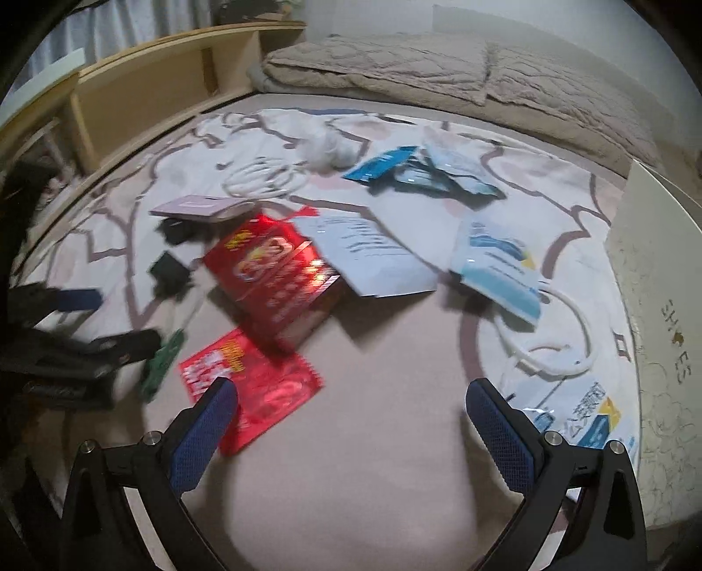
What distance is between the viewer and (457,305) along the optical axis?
0.509ft

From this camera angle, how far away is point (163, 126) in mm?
496

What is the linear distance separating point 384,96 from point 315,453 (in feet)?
2.661

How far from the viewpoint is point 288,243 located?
0.153m

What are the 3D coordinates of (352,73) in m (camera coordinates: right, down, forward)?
(-0.003, -0.666, 0.577)

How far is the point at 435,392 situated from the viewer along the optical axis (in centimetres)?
12.3

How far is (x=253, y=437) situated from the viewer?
109 mm

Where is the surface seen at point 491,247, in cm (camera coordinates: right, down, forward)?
(9.0, -3.7, 15.9)

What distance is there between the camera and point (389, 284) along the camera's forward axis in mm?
137

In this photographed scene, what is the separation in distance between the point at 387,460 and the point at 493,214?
227mm

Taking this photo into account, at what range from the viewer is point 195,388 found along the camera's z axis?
0.404 ft

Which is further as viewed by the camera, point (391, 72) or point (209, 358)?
point (391, 72)

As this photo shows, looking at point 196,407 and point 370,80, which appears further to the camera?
point 370,80

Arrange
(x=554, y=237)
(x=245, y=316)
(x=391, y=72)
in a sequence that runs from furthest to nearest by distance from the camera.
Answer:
(x=391, y=72) → (x=554, y=237) → (x=245, y=316)

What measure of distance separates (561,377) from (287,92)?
3.179 feet

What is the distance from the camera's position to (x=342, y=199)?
9.44 inches

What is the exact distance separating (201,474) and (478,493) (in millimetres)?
112
